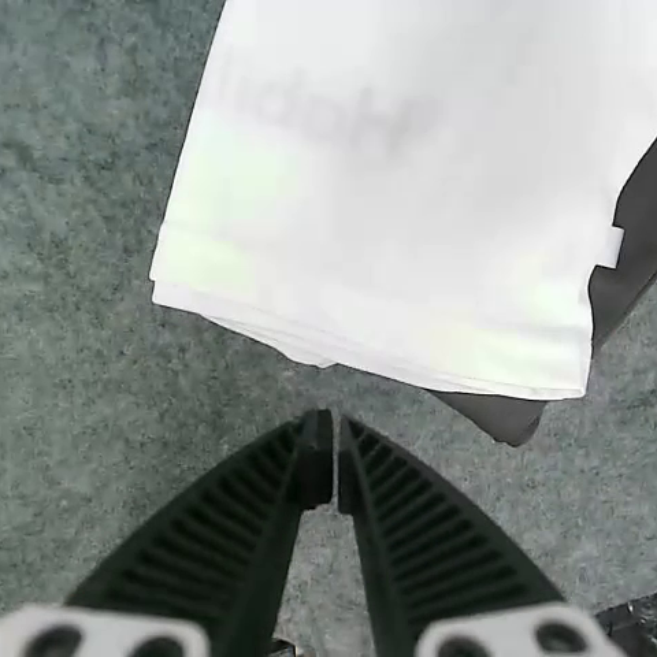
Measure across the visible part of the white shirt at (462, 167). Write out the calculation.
Real size ≈ 13.9 cm
Edge pixels: (197, 97), (614, 208)
Apparent size = √((614 - 197)² + (208 - 97)²) = 432 px
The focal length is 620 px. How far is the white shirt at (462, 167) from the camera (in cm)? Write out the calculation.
Distance from the camera = focal length · real size / apparent size = 620 · 13.9 / 432 = 19.9 cm
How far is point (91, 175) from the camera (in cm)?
24.1
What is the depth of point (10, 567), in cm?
26.3
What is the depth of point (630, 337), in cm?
28.8
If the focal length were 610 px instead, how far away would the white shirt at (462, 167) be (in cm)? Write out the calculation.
Distance from the camera = focal length · real size / apparent size = 610 · 13.9 / 432 = 19.6 cm
